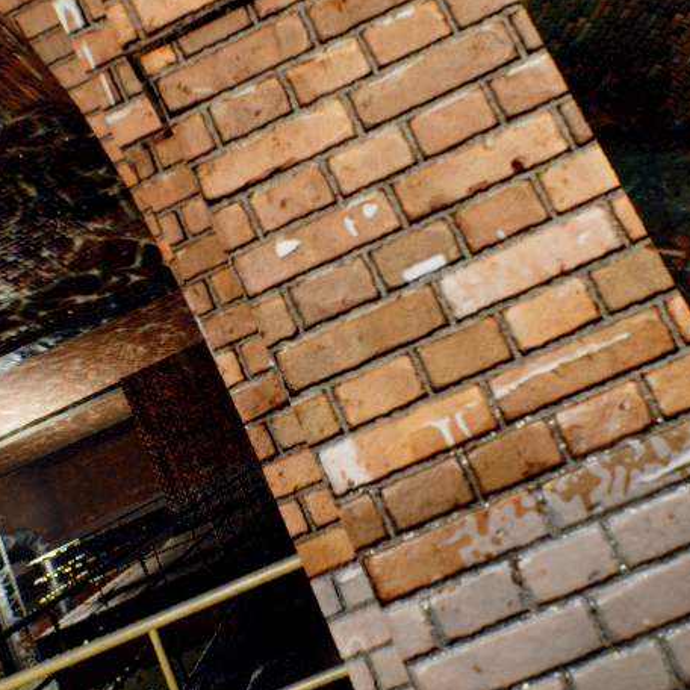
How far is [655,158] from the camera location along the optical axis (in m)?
5.03

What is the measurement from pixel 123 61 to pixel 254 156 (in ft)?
1.91

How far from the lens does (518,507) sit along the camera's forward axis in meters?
0.80

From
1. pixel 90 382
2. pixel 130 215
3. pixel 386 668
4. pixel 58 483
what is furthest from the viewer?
pixel 58 483

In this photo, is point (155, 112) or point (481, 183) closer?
point (481, 183)

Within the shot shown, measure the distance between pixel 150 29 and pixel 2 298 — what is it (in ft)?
20.7

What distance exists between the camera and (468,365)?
83 centimetres

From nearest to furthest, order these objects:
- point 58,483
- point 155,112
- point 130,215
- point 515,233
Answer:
point 515,233, point 155,112, point 130,215, point 58,483

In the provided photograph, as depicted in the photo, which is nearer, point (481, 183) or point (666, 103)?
point (481, 183)

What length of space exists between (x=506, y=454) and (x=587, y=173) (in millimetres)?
494

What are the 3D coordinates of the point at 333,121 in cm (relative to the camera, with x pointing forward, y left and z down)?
(88, 2, -40)

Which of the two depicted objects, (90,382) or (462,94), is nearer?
(462,94)

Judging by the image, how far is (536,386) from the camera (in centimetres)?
82

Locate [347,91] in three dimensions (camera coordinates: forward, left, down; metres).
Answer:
(0.89, 0.00, -0.46)

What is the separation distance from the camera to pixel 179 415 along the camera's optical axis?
1135 centimetres

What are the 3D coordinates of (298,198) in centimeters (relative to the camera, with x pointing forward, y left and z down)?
(87, 8, -26)

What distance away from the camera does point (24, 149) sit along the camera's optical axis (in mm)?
3883

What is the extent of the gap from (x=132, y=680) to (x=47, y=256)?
795cm

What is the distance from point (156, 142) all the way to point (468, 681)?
1298 millimetres

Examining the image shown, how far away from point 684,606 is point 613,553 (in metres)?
0.13

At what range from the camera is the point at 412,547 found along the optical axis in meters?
0.80

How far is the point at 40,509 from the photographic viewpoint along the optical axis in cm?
1970

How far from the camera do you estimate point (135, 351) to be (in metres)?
10.6
